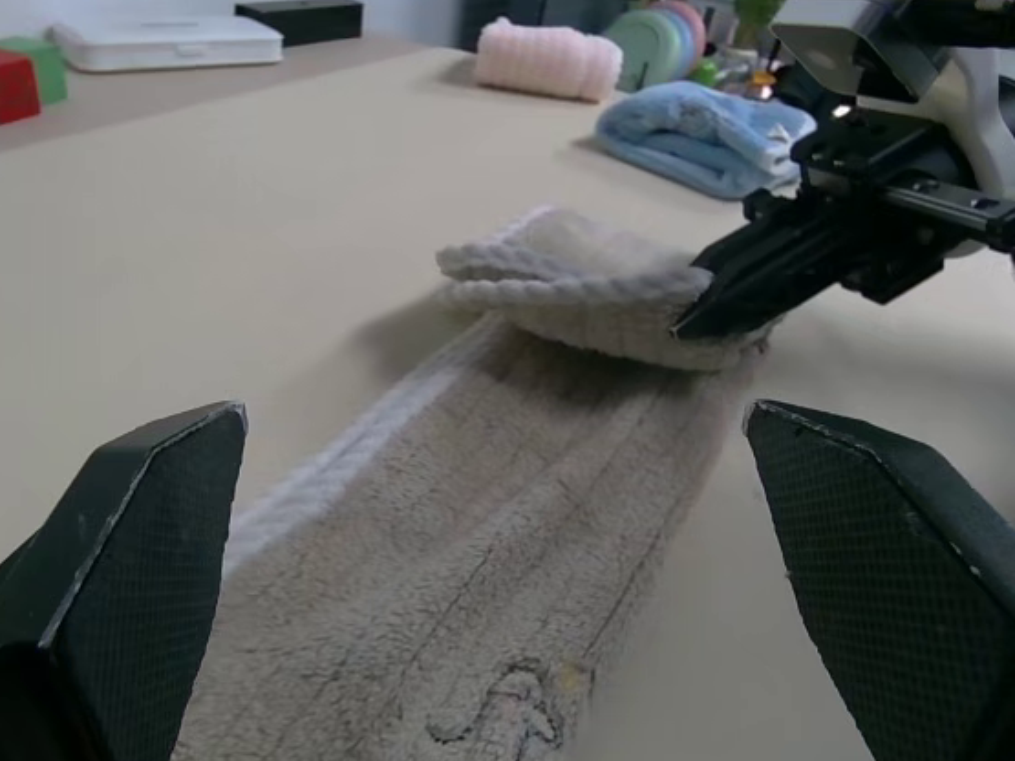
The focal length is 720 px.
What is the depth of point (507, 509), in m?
0.22
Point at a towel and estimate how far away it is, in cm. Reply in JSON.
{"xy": [436, 589], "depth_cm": 19.2}
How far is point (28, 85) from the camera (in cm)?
49.0
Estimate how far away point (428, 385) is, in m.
0.27
